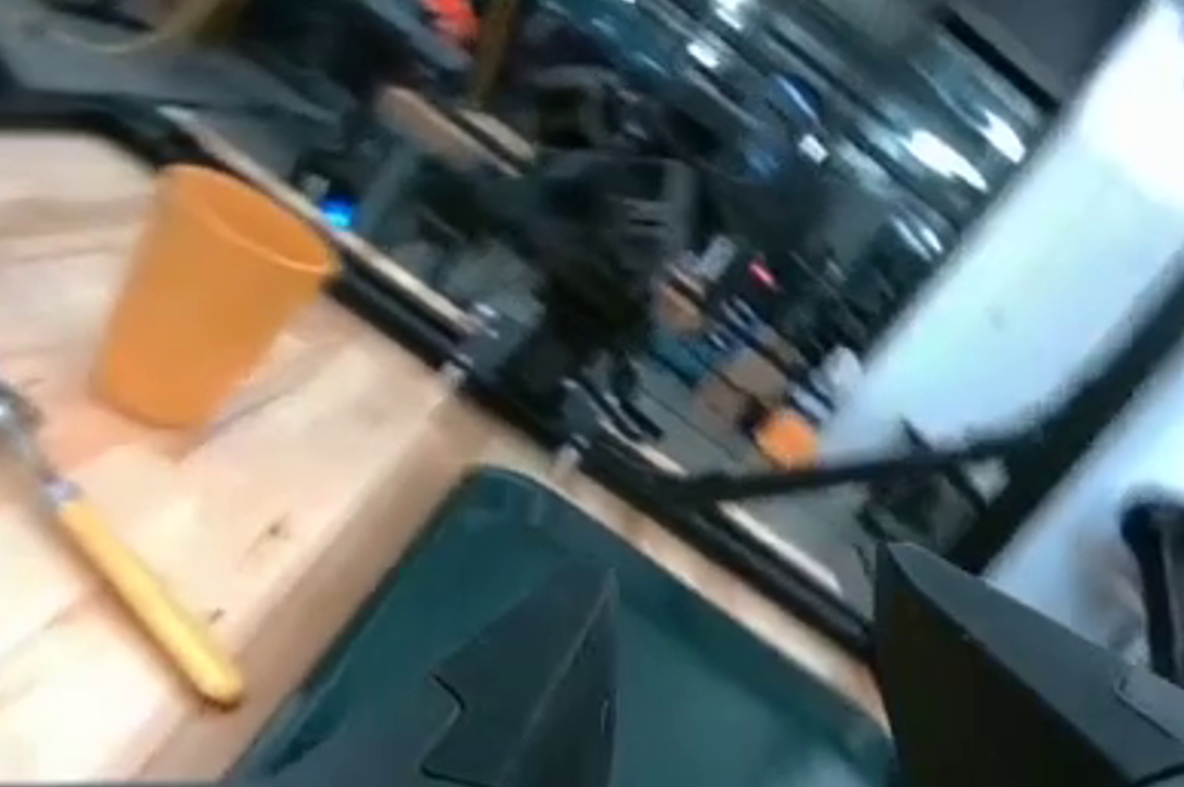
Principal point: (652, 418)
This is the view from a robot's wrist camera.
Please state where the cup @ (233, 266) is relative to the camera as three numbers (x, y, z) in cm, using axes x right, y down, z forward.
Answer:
-17.8, -6.5, 41.7
